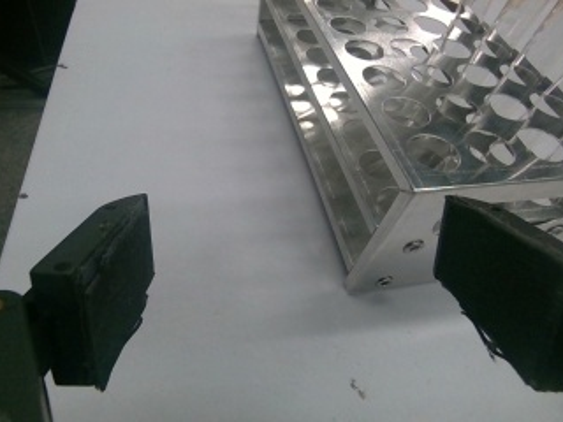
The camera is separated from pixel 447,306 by 18.9 centimetres.
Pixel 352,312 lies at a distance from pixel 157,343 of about 8.8 centimetres.
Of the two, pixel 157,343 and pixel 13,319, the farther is pixel 157,343.
